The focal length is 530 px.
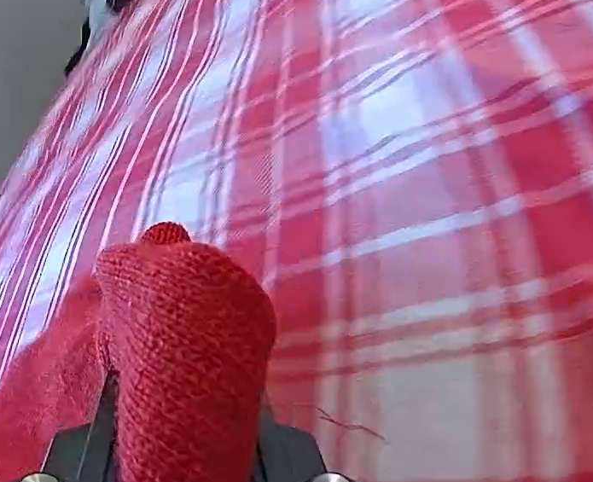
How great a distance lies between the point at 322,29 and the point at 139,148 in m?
0.203

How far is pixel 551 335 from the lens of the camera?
0.152 m

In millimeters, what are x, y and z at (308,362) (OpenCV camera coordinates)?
(6, 49, 208)

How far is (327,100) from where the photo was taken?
1.038 ft

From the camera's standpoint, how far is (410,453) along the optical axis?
159mm

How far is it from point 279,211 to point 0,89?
6.391 ft

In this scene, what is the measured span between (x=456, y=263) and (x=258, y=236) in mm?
122

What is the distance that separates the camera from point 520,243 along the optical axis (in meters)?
0.178

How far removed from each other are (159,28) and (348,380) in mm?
717

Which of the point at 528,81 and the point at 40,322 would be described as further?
the point at 40,322

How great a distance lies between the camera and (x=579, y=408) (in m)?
0.134

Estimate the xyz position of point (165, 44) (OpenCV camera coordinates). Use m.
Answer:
(-0.169, -0.269, 0.662)

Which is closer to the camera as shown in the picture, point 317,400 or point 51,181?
point 317,400

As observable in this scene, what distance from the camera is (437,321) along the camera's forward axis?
0.183 metres

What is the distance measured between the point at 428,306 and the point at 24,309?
0.386 meters

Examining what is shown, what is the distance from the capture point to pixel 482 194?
20.2 centimetres

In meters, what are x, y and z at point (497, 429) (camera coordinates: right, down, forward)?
(0.064, 0.056, 0.146)

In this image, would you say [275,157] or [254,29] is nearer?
[275,157]

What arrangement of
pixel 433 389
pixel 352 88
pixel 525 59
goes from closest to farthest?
pixel 433 389 < pixel 525 59 < pixel 352 88

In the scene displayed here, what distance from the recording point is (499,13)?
255mm

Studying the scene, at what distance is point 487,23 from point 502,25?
1.0 centimetres

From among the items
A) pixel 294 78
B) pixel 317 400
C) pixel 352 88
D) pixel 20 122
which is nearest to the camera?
pixel 317 400

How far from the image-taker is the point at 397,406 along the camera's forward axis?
17.3 centimetres
